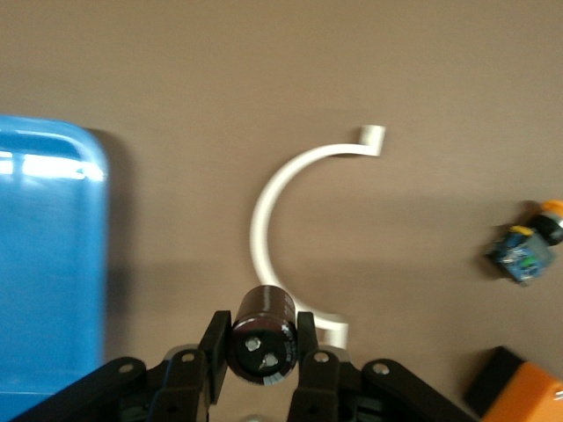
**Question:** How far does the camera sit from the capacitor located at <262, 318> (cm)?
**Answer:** Maybe 13.9 cm.

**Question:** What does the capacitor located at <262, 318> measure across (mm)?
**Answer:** About 27 mm across.

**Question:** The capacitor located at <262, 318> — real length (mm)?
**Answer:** Somewhere around 47 mm.

